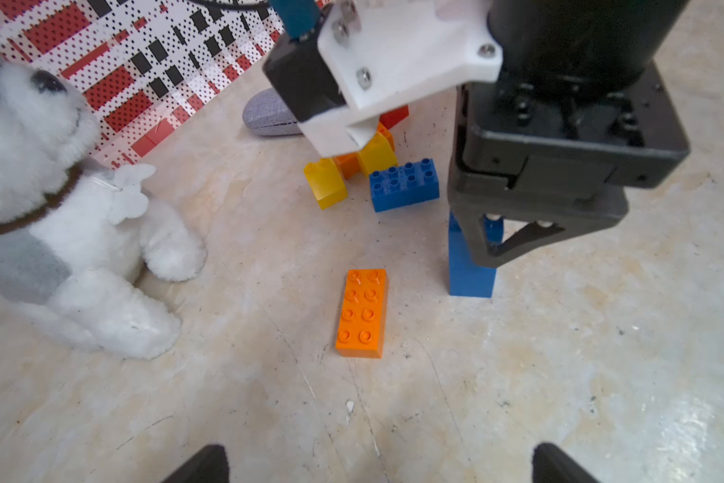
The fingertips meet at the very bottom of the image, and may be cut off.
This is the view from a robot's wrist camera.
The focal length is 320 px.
1. The blue brick at [404, 185] relative to the end effector axis, up/down, as seen from the wrist camera? I need it in centimetres. Round it.
3 centimeters up
2. Measure the gap from the fingertips to the orange brick at [363, 315]. I need it in centimetres. Round it.
15 centimeters
3. In the approach direction, what's the distance between the fingertips and the blue brick at [404, 185]? I need it in centimetres. Round it.
24 centimeters
4. Is the blue brick at [404, 185] on the gripper's right or left side?
right
